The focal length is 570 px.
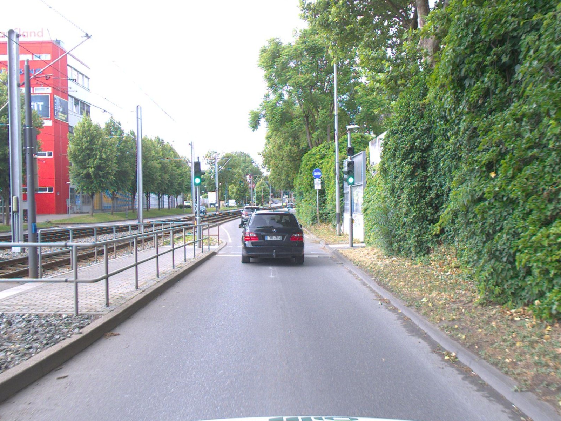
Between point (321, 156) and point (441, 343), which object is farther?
point (321, 156)

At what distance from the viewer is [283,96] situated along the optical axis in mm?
46900

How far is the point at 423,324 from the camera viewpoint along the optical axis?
764 centimetres

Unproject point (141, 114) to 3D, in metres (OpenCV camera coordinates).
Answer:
(-8.80, -5.77, 35.86)

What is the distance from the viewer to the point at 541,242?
5980 mm

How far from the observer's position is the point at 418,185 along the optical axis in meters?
13.2

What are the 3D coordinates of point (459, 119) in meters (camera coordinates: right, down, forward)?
(2.65, -1.28, 8.37)

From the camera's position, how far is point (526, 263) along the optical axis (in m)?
6.39

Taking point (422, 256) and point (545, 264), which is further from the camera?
point (422, 256)

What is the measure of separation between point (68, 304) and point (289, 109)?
136 ft

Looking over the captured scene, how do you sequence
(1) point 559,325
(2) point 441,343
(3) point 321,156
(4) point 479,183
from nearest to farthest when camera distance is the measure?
(1) point 559,325, (2) point 441,343, (4) point 479,183, (3) point 321,156

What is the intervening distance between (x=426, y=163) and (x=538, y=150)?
26.0ft

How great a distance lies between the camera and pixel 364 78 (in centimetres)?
1756

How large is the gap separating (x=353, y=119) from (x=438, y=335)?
45.4 metres

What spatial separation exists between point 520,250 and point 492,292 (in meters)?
1.46

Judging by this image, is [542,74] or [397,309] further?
[397,309]

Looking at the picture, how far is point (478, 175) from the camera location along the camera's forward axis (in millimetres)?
7632

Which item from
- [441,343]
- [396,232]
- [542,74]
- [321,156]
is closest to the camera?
[542,74]

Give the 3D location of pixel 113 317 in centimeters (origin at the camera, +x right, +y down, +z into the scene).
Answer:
(-216, 132, 734)

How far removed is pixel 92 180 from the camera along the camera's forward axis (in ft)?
231

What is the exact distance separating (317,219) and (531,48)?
105 feet

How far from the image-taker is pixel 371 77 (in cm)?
1749

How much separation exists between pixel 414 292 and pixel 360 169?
15.3 metres
